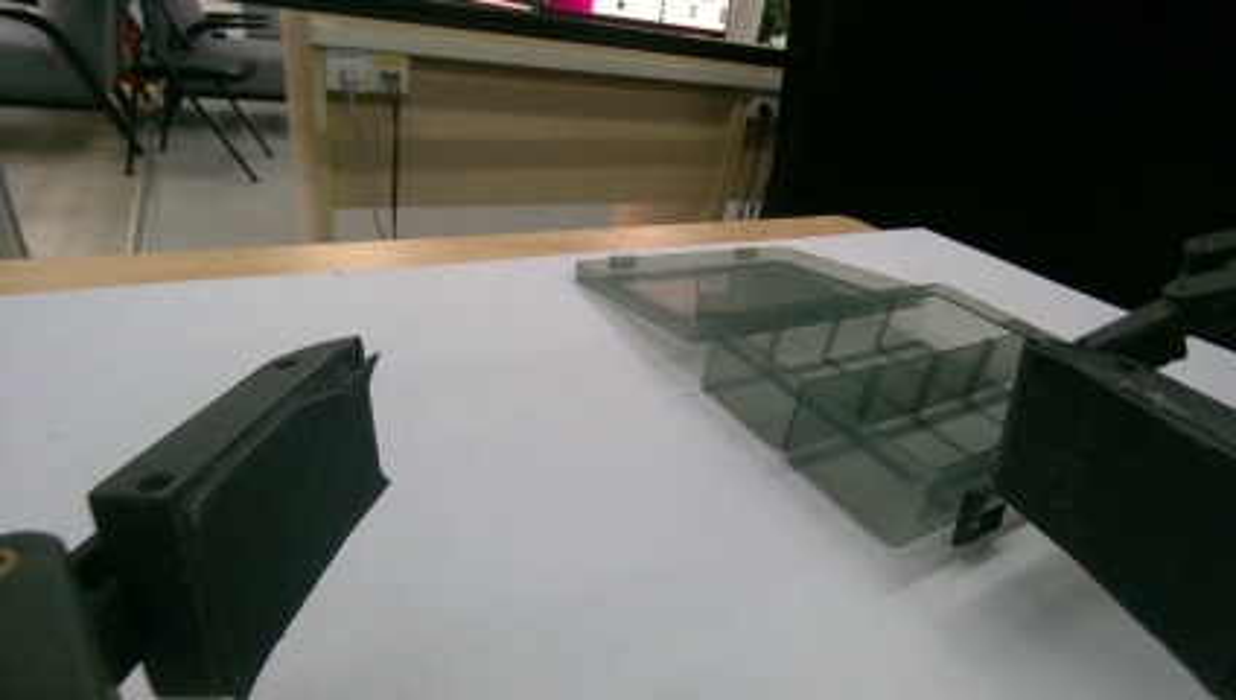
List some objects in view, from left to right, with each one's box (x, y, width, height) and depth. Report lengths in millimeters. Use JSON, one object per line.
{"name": "dark grey chair", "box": [131, 0, 143, 184], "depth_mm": 2780}
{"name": "dark grey chair", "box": [140, 0, 146, 143], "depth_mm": 2825}
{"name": "white wall socket", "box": [326, 50, 82, 43], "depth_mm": 1341}
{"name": "clear grey plastic compartment box", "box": [577, 248, 327, 93], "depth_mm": 433}
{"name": "clear grey plastic compartment box", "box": [703, 286, 338, 259], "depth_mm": 322}

